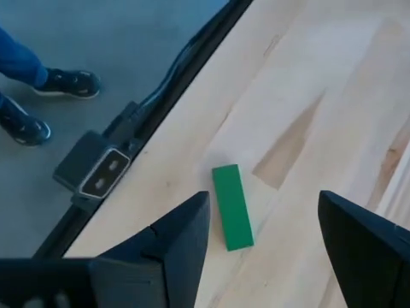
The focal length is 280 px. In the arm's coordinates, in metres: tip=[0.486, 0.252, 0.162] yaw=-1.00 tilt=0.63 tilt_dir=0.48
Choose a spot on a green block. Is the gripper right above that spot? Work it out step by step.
Green block: pixel (233, 208)
Where the gripper would land: (242, 219)
Offset right in the picture ≈ -0.008 m
Offset up in the picture ≈ 0.010 m
Picture right, in the arm's axes = (cos(yaw), sin(yaw)) = (cos(-1.00), sin(-1.00)) = (0.540, -0.841)
Picture up, in the arm's axes = (-sin(yaw), cos(yaw)) = (0.841, 0.540)
Move = offset right * picture right + offset up * picture up = -0.008 * (0.540, -0.841) + 0.010 * (0.841, 0.540) = (0.004, 0.012) m
New position = tip + move = (0.486, 0.252) + (0.004, 0.012) = (0.490, 0.264) m
Distance to move = sqrt(0.004^2 + 0.012^2) = 0.013 m
Lined up (within 0.02 m)? 0.013 < 0.02, so yes
